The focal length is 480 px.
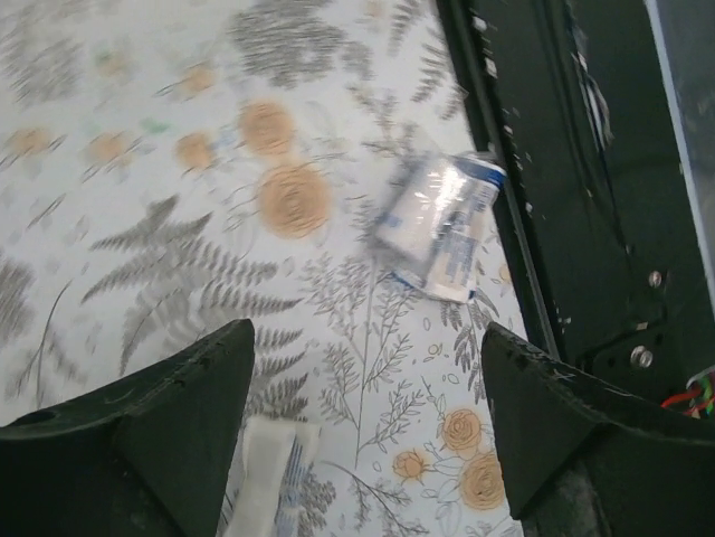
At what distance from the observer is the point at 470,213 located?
0.919 feet

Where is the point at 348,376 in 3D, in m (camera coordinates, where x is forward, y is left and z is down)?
(0.282, 0.005, 0.063)

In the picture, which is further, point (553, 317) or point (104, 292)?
point (553, 317)

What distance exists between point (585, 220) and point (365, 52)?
0.575 feet

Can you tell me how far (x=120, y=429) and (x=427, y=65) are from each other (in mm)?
264

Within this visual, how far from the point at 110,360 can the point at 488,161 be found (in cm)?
24.3

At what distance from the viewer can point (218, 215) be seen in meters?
0.261

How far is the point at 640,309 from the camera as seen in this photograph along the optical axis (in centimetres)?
32.1

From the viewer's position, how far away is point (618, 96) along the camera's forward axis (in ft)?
1.007

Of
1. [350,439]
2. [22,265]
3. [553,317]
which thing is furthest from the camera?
[553,317]

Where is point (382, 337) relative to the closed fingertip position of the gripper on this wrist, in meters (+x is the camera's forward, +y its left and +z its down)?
(0.136, -0.013, 0.021)

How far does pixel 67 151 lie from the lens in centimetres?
24.3

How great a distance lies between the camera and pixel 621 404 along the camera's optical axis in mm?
83

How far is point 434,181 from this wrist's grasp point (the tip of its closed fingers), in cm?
13.1

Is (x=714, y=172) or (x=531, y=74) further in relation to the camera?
(x=714, y=172)

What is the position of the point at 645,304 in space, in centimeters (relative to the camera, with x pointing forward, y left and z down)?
(32.2, -19.8, 2.5)

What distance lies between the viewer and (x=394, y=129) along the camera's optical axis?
0.279 metres

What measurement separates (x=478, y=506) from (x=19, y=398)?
0.272 metres

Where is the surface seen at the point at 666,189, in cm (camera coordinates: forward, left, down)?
(31.9, -21.1, -5.4)

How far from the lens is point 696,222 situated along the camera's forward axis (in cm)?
32.8

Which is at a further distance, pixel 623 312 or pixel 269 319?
pixel 623 312

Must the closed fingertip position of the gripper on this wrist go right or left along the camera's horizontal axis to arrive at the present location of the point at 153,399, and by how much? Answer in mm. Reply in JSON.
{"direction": "left", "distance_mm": 39}

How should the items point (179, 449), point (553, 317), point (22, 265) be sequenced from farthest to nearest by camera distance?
point (553, 317) → point (22, 265) → point (179, 449)

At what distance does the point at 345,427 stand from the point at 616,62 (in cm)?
28.8

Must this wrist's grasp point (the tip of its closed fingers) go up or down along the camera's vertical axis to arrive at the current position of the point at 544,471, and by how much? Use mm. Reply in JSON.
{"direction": "down", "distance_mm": 20}

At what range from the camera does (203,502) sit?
0.356ft

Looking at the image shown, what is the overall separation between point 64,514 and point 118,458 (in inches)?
0.46
